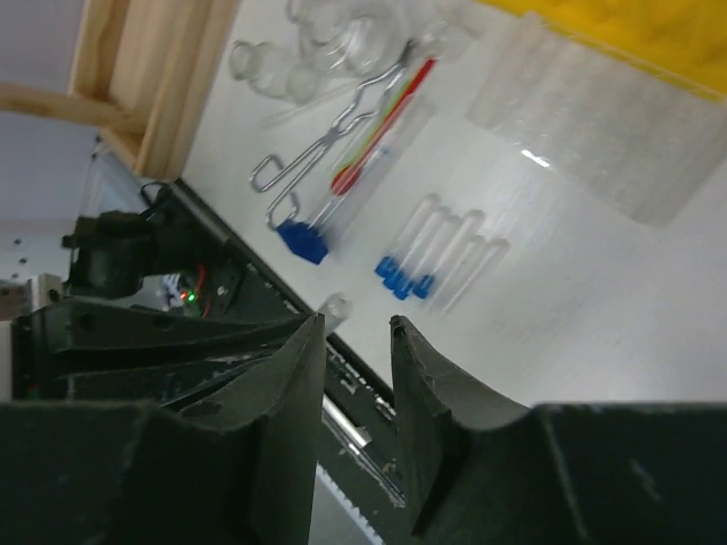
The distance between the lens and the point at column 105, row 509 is three centimetres.
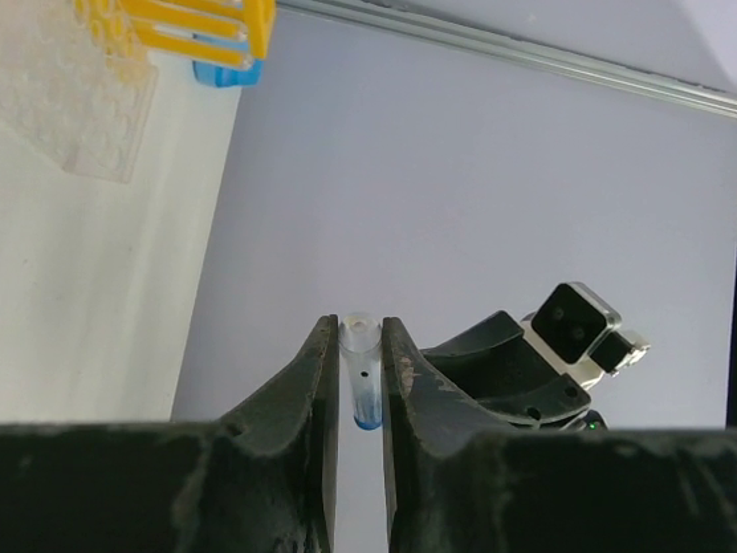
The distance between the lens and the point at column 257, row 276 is eighty-one centimetres.
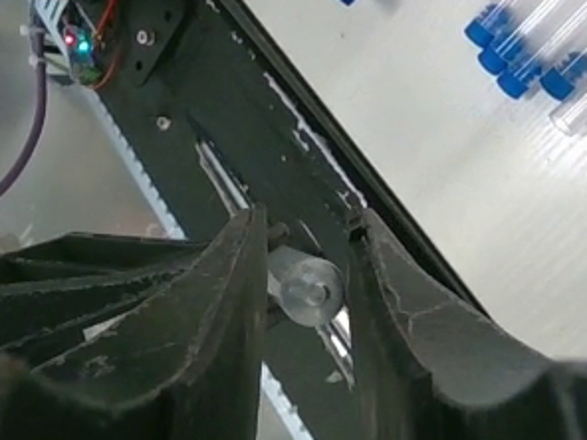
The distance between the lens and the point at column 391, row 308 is ten centimetres.
